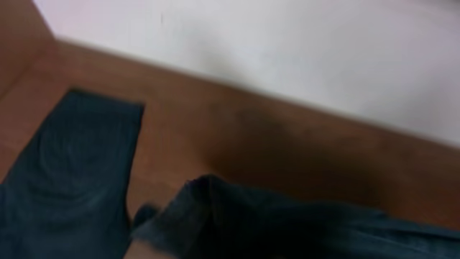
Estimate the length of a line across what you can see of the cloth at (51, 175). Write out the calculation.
Actual span ~ 25.2 cm
Edges: (9, 171), (127, 183)
Span in the image = sqrt((127 - 9)**2 + (183 - 171)**2) = 119 px
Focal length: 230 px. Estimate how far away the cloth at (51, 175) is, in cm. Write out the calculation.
Depth = focal length * actual span / span in the image = 230 * 25.2 / 119 = 48.7 cm
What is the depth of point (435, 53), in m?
0.508
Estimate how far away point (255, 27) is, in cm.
54.8
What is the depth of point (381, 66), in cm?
56.6
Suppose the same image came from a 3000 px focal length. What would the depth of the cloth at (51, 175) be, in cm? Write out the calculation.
Depth = focal length * actual span / span in the image = 3000 * 25.2 / 119 = 635.3 cm
